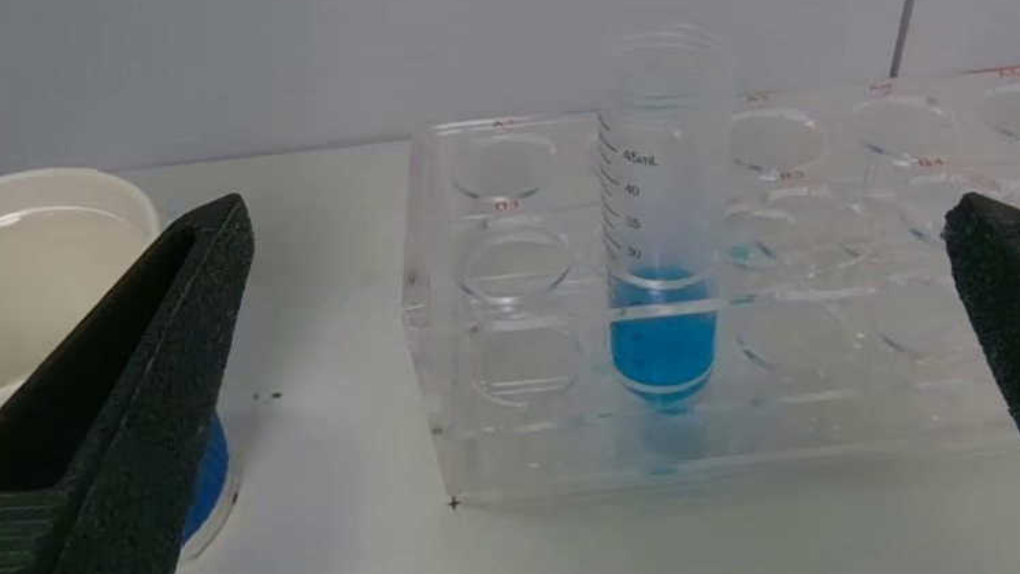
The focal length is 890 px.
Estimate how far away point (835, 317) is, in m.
0.281
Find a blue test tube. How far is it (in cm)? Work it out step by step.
Location: (663, 226)
Endpoints: (600, 216), (721, 223)
Span in pixels = √((721 - 600)² + (223 - 216)²) = 121 px
Actual span ≈ 2.8 cm
Depth = focal length · actual span / span in pixels = 890 · 2.8 / 121 = 20.6 cm
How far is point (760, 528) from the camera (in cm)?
24.9
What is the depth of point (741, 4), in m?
0.350
